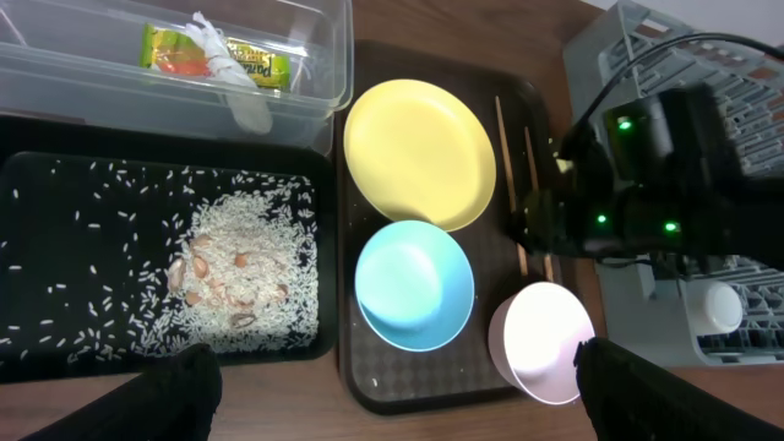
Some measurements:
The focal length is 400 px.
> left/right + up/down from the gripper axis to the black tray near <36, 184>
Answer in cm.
left by 28.4 cm; down by 3.9 cm
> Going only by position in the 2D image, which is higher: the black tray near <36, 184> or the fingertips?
the black tray near <36, 184>
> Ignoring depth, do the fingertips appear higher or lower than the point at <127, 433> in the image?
higher
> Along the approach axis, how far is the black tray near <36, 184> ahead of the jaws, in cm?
22.1 cm
